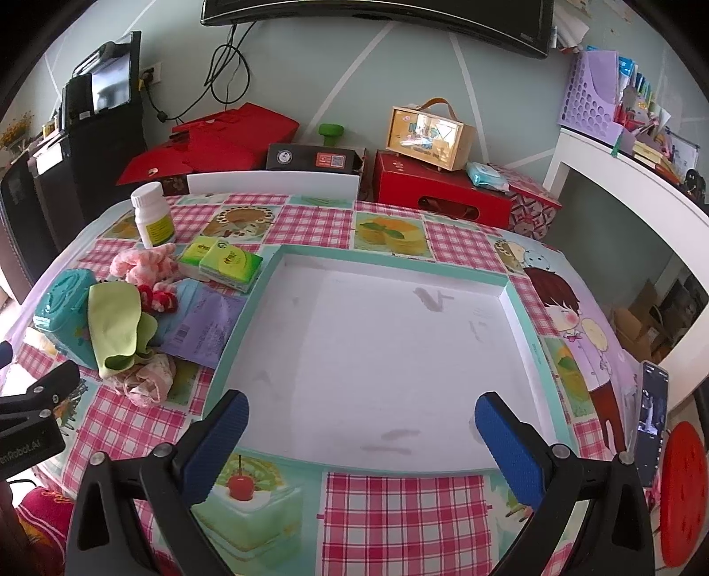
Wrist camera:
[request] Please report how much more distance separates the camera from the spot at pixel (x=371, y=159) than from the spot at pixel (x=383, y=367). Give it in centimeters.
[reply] approx. 49.6 centimetres
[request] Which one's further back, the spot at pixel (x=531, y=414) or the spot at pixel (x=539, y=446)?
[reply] the spot at pixel (x=531, y=414)
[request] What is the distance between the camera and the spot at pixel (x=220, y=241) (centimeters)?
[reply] approx. 28.5 centimetres
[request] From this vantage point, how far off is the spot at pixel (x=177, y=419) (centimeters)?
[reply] approx. 17.8 centimetres
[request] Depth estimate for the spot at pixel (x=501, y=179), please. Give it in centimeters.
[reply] approx. 54.8 centimetres
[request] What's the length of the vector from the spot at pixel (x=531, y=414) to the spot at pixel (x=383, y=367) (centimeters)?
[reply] approx. 15.5 centimetres
